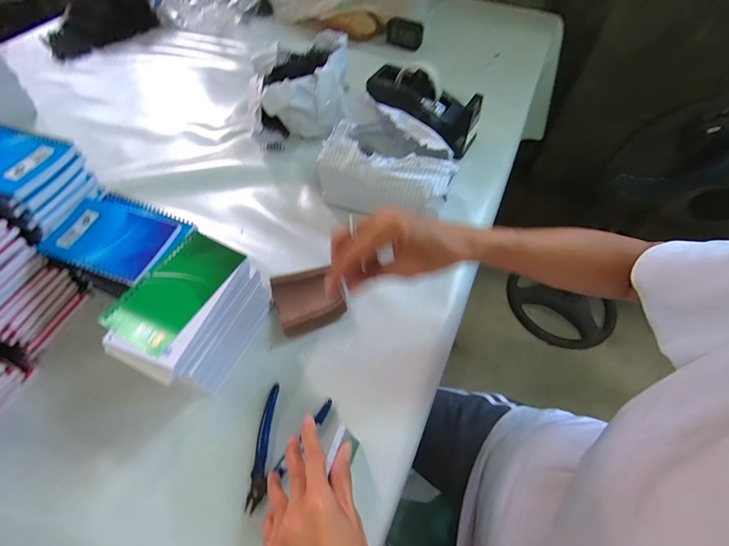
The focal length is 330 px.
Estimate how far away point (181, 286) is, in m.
0.339
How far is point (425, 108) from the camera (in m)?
0.535
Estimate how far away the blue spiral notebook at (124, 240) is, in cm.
37.2
